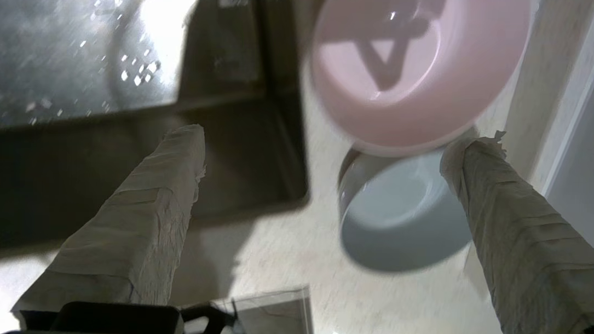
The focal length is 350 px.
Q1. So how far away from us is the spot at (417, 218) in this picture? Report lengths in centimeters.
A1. 32.6 cm

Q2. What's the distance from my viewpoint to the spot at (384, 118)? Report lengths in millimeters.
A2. 259 mm

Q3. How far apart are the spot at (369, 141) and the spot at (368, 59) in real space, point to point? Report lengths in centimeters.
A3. 5.8 cm

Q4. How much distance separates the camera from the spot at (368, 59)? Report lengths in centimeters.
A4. 24.7 cm

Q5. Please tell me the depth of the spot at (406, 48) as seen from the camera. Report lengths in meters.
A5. 0.252 m

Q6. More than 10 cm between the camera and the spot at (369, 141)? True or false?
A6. true

